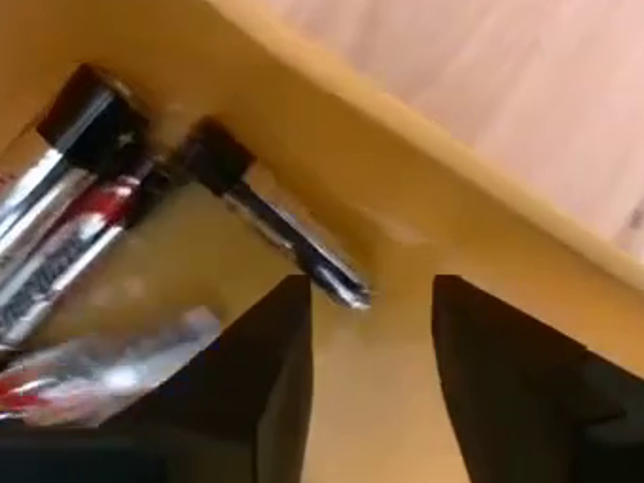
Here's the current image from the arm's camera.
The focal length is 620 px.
**How would you describe where the silvery battery at <80, 144> is, relative to the fingers, on all three gripper axes?
(A) left 49 mm; down 29 mm; forward 1 mm (B) right 49 mm; up 29 mm; forward 1 mm (C) left 49 mm; up 29 mm; forward 1 mm (D) right 49 mm; down 29 mm; forward 1 mm**
C

